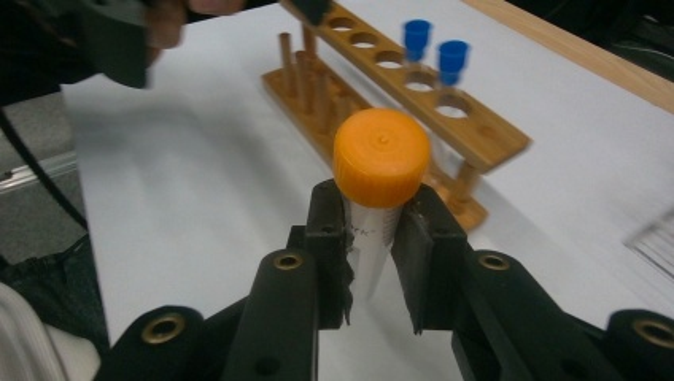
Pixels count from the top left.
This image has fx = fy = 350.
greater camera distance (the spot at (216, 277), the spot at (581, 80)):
The spot at (581, 80).
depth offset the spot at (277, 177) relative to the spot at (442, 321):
0.203 m.
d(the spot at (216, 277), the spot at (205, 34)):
0.332 m.
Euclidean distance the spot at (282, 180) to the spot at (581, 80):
0.337 m.
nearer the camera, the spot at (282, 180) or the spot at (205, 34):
The spot at (282, 180).
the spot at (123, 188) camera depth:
0.278 m.
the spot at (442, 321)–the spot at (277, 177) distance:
0.220 m.
